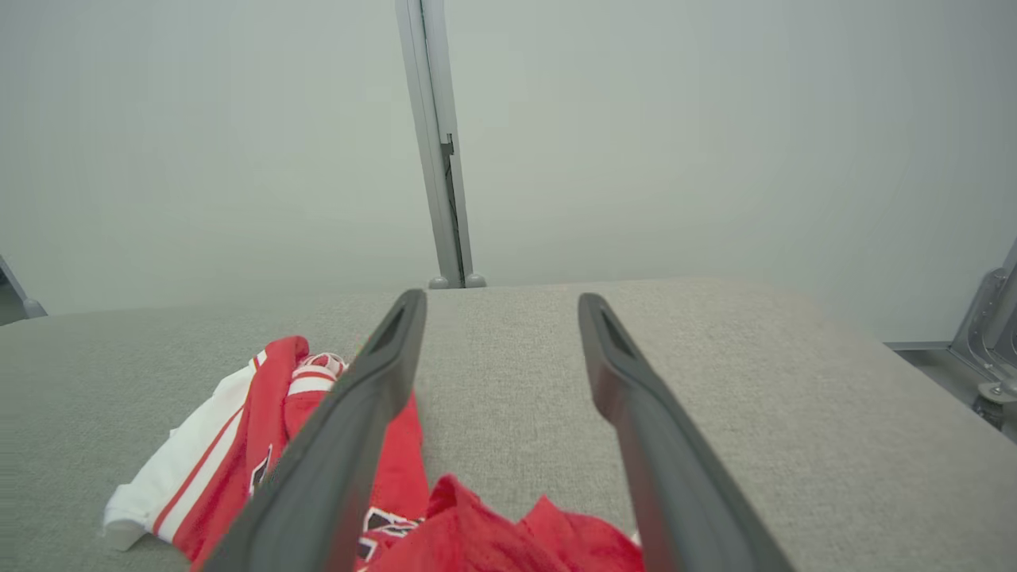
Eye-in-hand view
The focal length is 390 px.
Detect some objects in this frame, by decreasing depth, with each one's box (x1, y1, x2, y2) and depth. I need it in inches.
1. red and white jersey: [104, 336, 346, 570], 7.7 in
2. red and white jersey: [354, 396, 644, 572], 6.2 in

